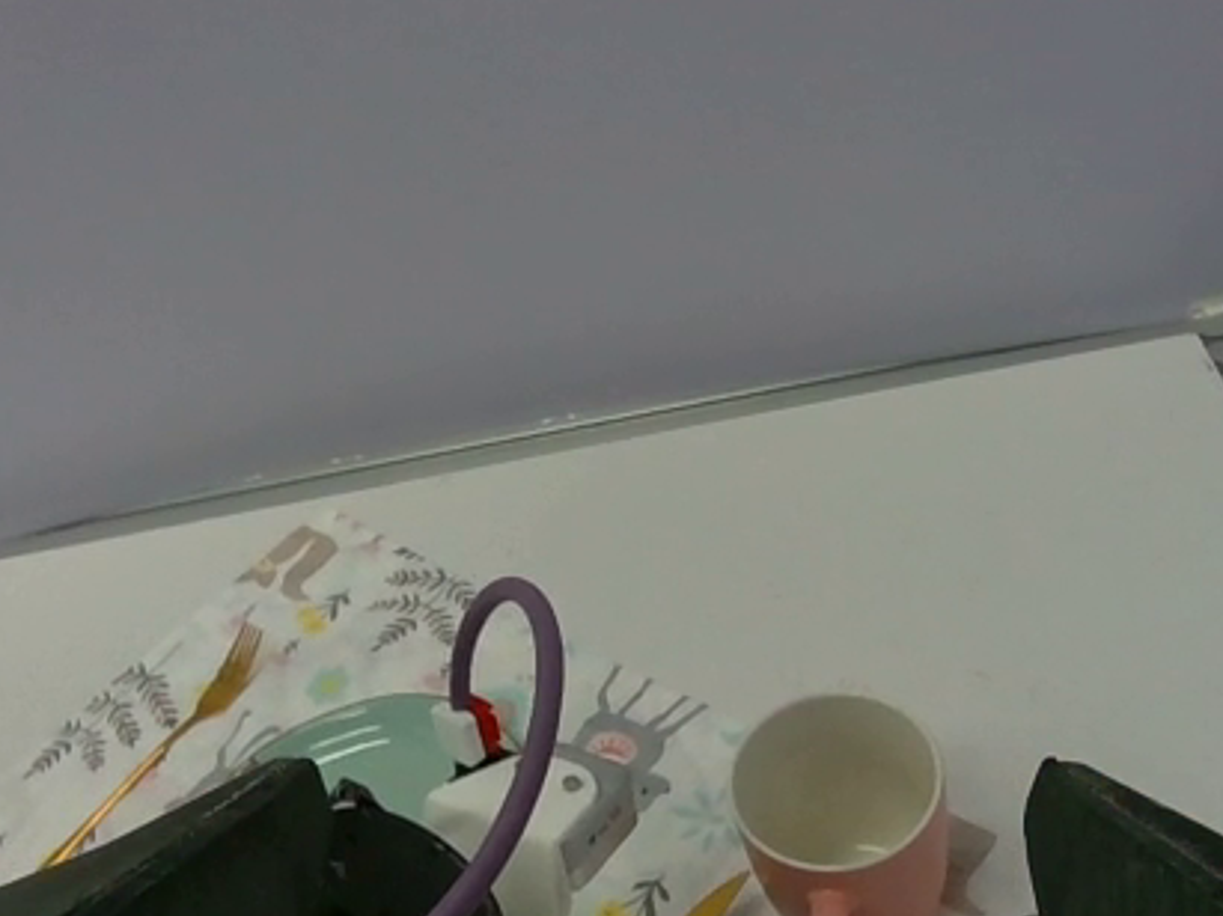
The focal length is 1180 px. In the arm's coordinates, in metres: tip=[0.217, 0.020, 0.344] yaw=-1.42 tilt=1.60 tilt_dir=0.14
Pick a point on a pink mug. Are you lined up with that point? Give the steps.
Pink mug: pixel (843, 801)
Going straight down, the gripper lands: below the image
Offset right in the image ≈ 0.001 m
Offset up in the image ≈ 0.196 m
Image right, in the arm's axes = (cos(yaw), sin(yaw)) = (cos(-1.42), sin(-1.42)) = (0.150, -0.989)
Image up, in the arm's axes = (-sin(yaw), cos(yaw)) = (0.989, 0.150)
Move = offset right × image right + offset up × image up = 0.001 × (0.150, -0.989) + 0.196 × (0.989, 0.150) = (0.194, 0.028) m
New position = tip + move = (0.217, 0.020) + (0.194, 0.028) = (0.411, 0.048) m
Length of the move = √(0.194² + 0.028²) = 0.196 m
Lined up (within 0.02 m)? 0.196 ≥ 0.02, so no
